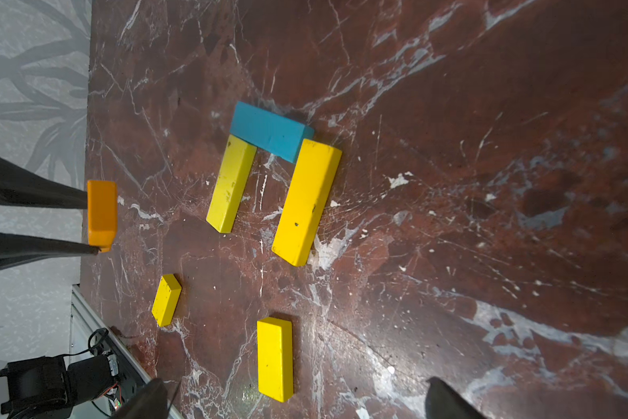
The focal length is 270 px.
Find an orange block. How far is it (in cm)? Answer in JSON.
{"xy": [102, 190], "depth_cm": 15.6}
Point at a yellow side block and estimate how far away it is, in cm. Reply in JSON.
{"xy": [317, 159], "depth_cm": 20.3}
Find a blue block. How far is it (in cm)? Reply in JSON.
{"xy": [267, 130], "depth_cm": 23.6}
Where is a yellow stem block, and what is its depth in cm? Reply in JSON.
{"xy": [275, 330], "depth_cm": 23.3}
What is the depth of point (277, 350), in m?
0.231
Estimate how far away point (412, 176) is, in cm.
17.6
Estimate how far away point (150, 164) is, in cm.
40.5
